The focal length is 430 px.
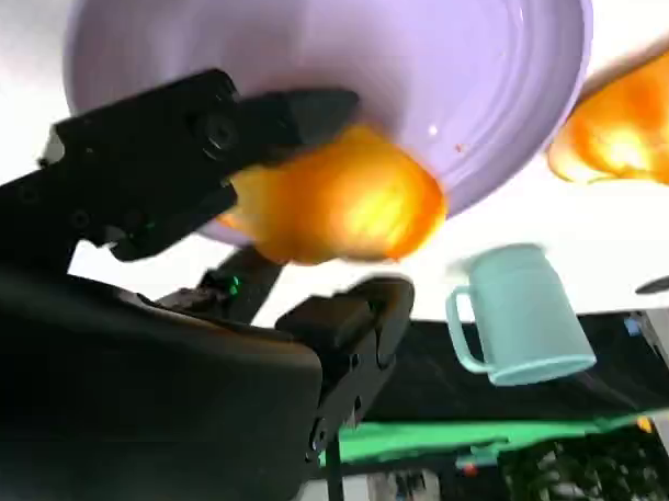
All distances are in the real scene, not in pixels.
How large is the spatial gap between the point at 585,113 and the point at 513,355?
0.18 meters

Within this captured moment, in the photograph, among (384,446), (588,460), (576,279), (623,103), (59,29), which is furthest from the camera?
(588,460)

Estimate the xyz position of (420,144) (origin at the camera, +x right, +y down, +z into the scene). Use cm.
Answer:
(4.4, -5.5, 22.3)

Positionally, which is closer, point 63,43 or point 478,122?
point 63,43

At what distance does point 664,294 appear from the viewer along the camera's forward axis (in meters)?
0.51

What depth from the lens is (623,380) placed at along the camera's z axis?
2.767ft

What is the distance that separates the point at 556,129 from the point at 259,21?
132 mm

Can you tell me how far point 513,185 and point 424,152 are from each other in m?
0.08

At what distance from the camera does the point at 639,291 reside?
0.48 metres

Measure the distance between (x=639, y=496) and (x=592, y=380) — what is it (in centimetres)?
318.1

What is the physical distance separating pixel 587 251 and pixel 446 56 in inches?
10.85

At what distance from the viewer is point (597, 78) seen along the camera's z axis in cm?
20.1

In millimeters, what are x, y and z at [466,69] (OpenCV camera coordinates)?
(56, -77, 182)

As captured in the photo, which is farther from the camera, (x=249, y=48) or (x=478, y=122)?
(x=478, y=122)

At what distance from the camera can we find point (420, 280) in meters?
0.38

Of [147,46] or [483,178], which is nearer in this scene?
[147,46]

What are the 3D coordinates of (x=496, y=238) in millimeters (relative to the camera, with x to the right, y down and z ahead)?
(124, -9, 331)

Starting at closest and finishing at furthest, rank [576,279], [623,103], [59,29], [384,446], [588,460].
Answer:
[59,29]
[623,103]
[576,279]
[384,446]
[588,460]

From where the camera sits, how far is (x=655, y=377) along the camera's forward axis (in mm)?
866

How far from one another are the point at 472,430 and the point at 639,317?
0.48 meters

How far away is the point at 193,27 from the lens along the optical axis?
15.4 cm

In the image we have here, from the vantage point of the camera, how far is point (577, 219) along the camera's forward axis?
12.58 inches

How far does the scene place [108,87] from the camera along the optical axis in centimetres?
17.1
